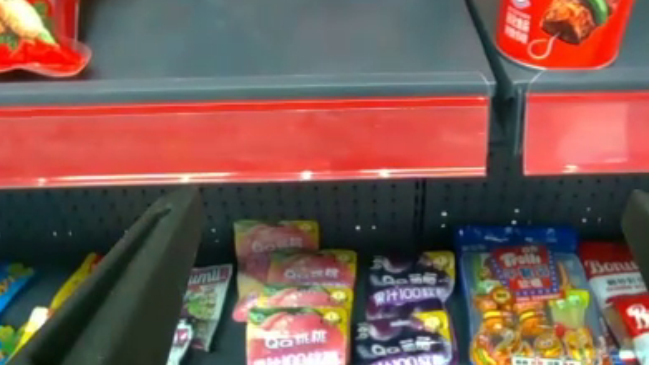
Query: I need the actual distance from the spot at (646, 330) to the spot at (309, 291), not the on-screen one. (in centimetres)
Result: 39.6cm
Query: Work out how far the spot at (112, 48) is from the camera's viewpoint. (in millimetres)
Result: 320mm
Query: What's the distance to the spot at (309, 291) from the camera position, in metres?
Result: 0.664m
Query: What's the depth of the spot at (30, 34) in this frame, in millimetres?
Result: 293mm
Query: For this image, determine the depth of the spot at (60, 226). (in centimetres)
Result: 74.6cm
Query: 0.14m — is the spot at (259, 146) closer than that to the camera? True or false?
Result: False
